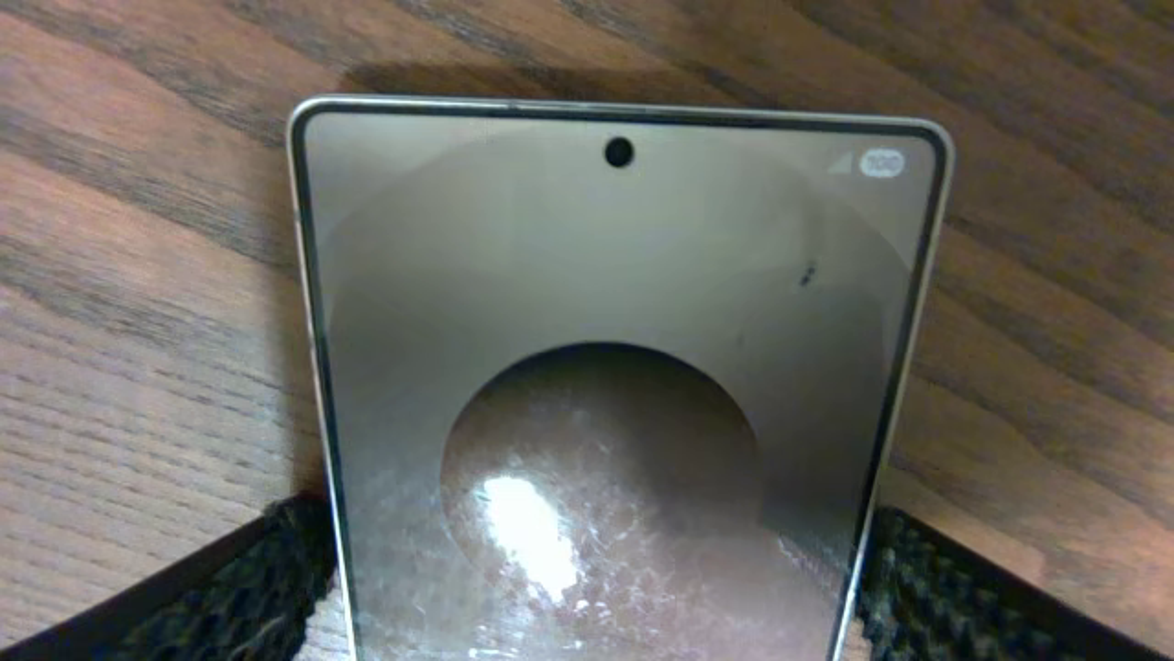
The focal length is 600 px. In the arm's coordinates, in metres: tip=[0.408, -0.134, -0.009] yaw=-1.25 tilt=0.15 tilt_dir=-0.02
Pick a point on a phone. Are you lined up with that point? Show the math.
Phone: pixel (613, 278)
Where the gripper would land: (585, 542)
Offset right in the picture ≈ 0.004 m
Offset up in the picture ≈ 0.043 m
Picture right, in the arm's axes = (cos(yaw), sin(yaw)) = (cos(-1.25), sin(-1.25)) = (0.315, -0.949)
Picture up, in the arm's axes = (-sin(yaw), cos(yaw)) = (0.949, 0.315)
Move = offset right × picture right + offset up × picture up = 0.004 × (0.315, -0.949) + 0.043 × (0.949, 0.315) = (0.042, 0.010) m
New position = tip + move = (0.408, -0.134) + (0.042, 0.010) = (0.450, -0.124) m
Distance to move = √(0.042² + 0.010²) = 0.043 m
Lined up (within 0.02 m)? 0.043 ≥ 0.02, so no
